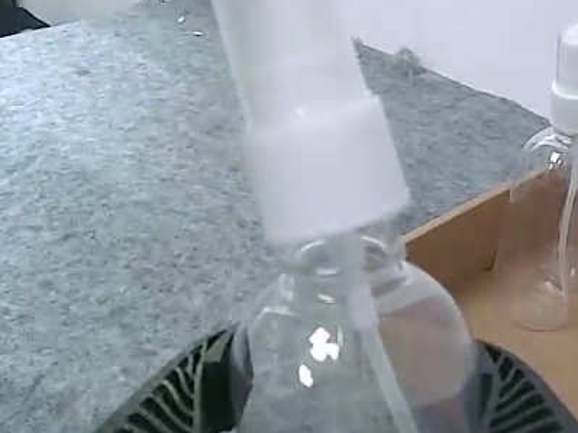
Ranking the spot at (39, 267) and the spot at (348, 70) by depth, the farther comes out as the spot at (39, 267).
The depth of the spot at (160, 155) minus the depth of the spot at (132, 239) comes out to 2.3 inches.
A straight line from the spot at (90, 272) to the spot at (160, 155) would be 3.9 inches long.
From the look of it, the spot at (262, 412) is 4.2 inches from the camera.
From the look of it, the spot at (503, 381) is 4.4 inches from the camera.
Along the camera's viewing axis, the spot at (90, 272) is 12.8 inches out.
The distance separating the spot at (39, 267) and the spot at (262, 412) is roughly 9.8 inches.
